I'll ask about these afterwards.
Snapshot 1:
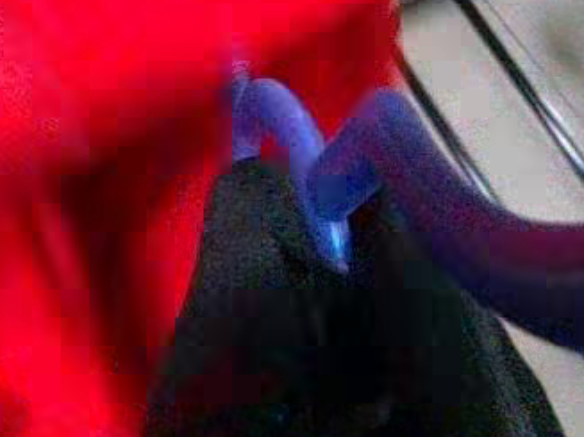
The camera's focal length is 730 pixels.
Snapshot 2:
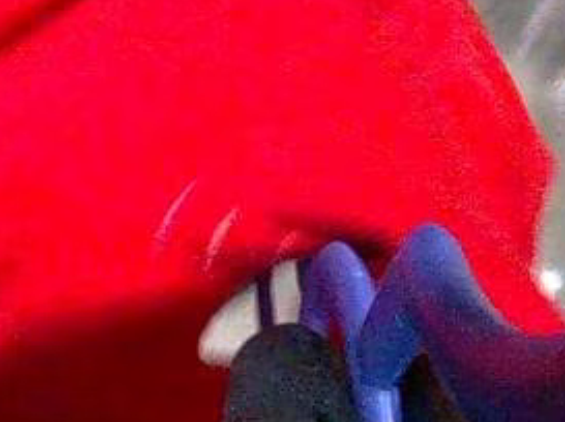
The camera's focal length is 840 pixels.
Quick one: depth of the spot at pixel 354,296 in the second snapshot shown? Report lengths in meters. 0.088
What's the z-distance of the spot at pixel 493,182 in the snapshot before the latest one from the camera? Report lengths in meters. 0.837
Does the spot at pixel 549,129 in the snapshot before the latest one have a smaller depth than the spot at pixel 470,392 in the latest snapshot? No
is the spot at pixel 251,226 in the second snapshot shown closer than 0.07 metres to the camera No
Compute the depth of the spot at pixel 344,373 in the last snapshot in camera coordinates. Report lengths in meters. 0.075
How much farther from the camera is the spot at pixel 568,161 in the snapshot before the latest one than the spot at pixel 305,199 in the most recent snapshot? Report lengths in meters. 0.762
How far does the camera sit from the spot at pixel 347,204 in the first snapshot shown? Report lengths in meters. 0.075
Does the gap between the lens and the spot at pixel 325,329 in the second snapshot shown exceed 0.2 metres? No
